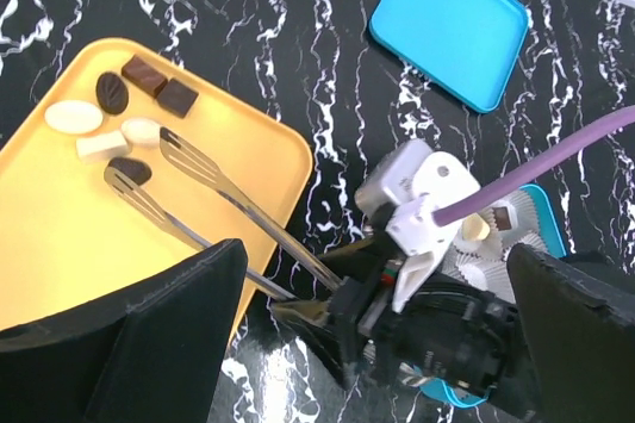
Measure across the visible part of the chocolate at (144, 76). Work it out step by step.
Actual size ≈ 3.6 cm
Edges: (126, 63), (161, 88)
Size in pixels = √((161 − 126)² + (88 − 63)²) = 43 px
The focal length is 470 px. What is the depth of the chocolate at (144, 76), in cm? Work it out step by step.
Distance from the camera = focal length × actual size ÷ size in pixels = 470 × 3.6 ÷ 43 = 39.3 cm
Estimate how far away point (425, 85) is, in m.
0.546
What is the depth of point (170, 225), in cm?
39.3
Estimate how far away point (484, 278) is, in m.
0.488
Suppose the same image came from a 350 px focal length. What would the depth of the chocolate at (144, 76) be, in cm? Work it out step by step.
Distance from the camera = focal length × actual size ÷ size in pixels = 350 × 3.6 ÷ 43 = 29.3 cm
